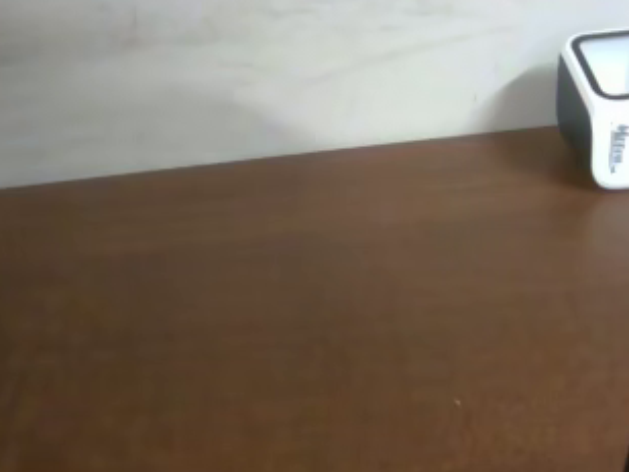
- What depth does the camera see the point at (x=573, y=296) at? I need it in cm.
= 40.1
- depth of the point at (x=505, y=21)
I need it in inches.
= 22.6
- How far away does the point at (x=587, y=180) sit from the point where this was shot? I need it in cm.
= 52.4
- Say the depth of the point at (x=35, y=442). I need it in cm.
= 34.0
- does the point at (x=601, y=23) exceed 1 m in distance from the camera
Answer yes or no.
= No
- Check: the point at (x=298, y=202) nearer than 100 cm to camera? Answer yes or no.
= Yes
